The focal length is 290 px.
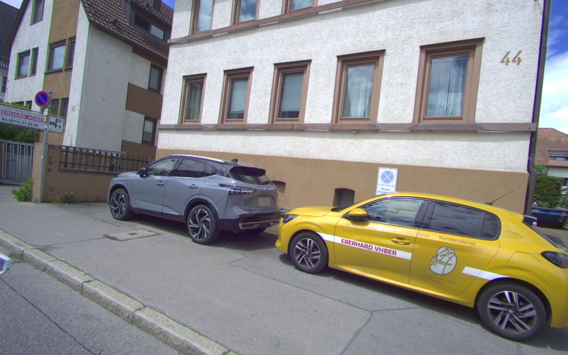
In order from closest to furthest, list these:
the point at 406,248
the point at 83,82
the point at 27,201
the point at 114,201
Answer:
the point at 406,248 → the point at 114,201 → the point at 27,201 → the point at 83,82

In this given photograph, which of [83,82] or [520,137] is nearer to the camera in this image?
[520,137]

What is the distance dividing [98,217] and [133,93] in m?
10.7

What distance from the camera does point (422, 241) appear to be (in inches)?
147

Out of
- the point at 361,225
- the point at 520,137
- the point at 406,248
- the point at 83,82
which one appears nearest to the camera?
the point at 406,248

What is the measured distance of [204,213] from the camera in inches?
215

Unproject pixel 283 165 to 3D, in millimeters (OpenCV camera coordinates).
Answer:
(-49, -508, 7575)

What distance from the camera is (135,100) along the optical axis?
1531cm

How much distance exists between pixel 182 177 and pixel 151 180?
33.9 inches

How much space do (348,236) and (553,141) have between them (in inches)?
1856

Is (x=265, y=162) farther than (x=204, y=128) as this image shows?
No

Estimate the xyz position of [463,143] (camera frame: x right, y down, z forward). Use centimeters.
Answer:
(344, -78, 565)

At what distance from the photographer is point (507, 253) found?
3.35m

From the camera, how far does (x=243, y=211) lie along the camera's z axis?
207 inches

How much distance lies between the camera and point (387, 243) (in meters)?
3.91

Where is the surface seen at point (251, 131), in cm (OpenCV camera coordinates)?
(-94, -146, 821)

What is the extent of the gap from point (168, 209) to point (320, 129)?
3.83 meters

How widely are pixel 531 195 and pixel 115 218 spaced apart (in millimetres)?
8558

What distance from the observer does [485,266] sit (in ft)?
11.1

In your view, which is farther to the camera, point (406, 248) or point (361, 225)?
point (361, 225)

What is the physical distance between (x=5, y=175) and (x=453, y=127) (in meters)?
16.1

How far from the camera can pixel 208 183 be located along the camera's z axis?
17.9 feet

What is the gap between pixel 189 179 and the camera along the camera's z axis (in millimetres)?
5700
